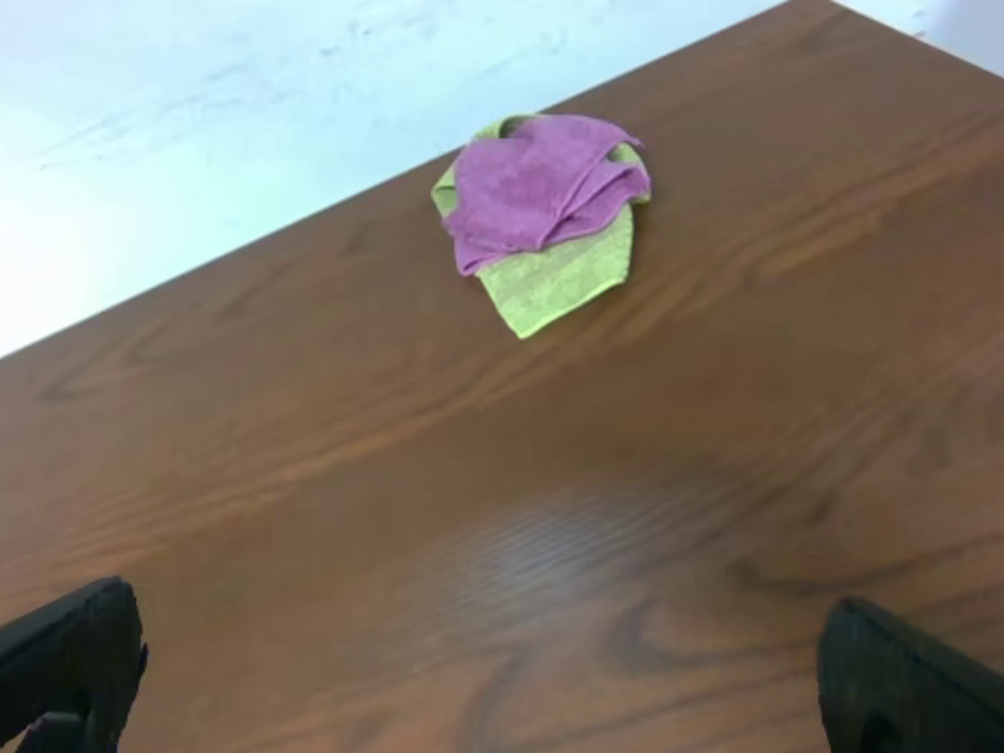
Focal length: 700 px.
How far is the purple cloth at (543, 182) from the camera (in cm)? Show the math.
Real span ≈ 14.7 cm
Opposite edges: (449, 214), (609, 160)
Span in the image = √((609 − 449)² + (214 − 160)²) = 169 px
Distance = focal length × real span / span in the image = 700 × 14.7 / 169 = 60.9 cm
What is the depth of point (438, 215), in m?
0.684
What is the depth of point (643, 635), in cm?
37.6
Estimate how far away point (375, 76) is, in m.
0.700
